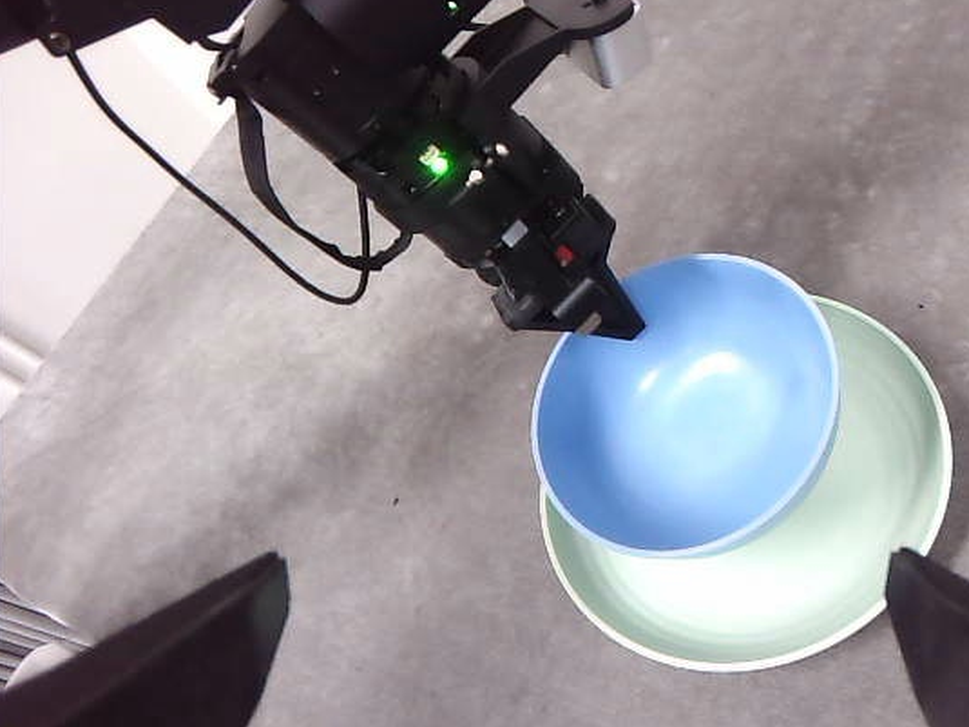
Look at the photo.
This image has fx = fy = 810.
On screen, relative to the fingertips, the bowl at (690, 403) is higher.
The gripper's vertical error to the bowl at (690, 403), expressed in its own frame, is 0.08 m down.
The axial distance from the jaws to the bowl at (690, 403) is 0.26 m.
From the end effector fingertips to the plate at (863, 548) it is 0.27 m.
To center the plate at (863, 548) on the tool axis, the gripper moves 0.12 m to the right and 0.13 m down.
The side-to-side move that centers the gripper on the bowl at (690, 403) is 0.05 m to the right.
